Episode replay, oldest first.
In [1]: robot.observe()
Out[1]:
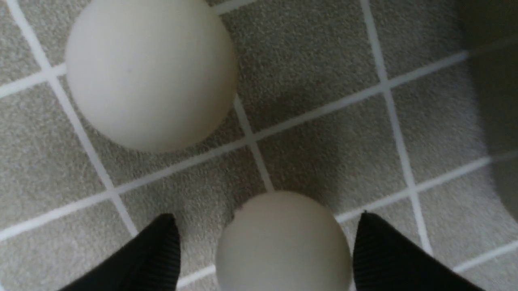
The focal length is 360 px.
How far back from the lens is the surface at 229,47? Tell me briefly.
About 85 millimeters from the camera.
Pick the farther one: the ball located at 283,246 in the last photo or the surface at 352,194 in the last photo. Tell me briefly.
The surface at 352,194 in the last photo.
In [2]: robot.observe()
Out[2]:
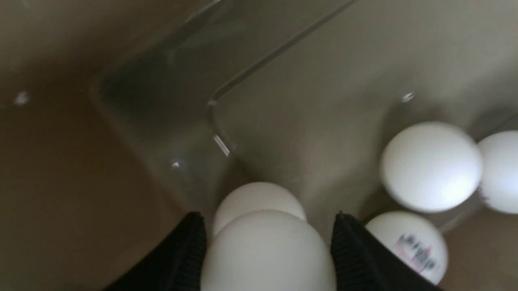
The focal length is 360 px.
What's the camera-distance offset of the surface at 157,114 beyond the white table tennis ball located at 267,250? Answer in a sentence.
The gap is 57 millimeters.
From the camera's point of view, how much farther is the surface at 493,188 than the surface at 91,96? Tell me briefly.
Roughly 28 millimeters.
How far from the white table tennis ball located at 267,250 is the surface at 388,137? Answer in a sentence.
They're about 112 millimeters apart.
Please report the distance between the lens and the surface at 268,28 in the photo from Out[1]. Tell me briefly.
Looks like 109 millimeters.
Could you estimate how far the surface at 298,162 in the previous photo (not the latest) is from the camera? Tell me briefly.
122 millimeters.
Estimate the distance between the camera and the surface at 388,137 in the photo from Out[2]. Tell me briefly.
185 millimeters from the camera.
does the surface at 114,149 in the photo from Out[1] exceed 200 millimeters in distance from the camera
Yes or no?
No
